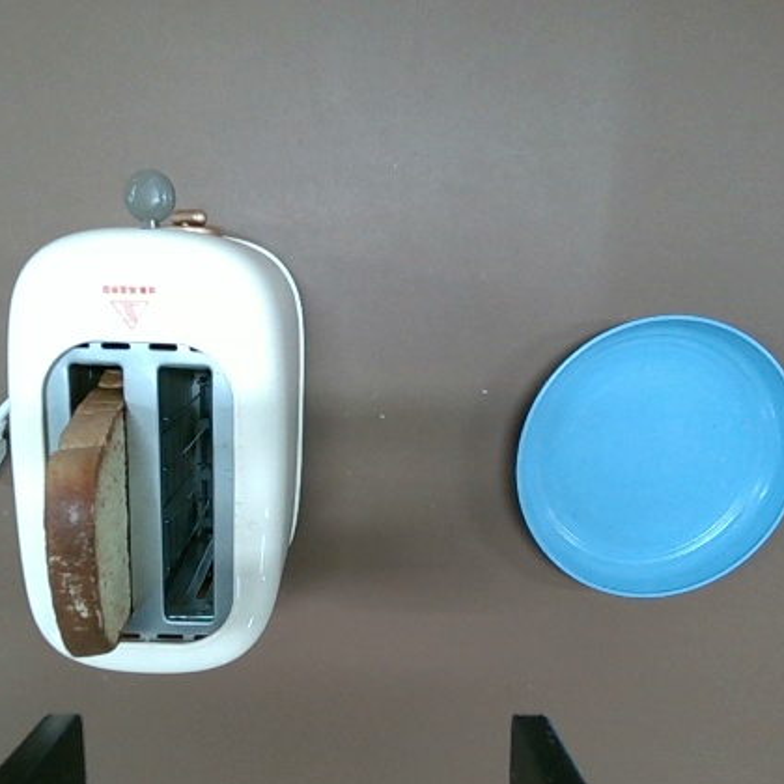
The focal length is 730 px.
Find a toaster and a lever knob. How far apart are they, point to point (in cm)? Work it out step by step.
Toaster: pixel (157, 448), depth ~ 34.6 cm
Lever knob: pixel (150, 193), depth ~ 33.6 cm
Difference in the image plane ~ 11.9 cm
Depth difference = 34.6 - 33.6 = 1.0 cm
Straight-line distance = sqrt(difference in the image plane**2 + depth difference**2) = sqrt(11.9**2 + 1.0**2) = 11.9 cm
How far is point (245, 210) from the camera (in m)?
0.471
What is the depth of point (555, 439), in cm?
50.2
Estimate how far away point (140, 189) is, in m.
0.336
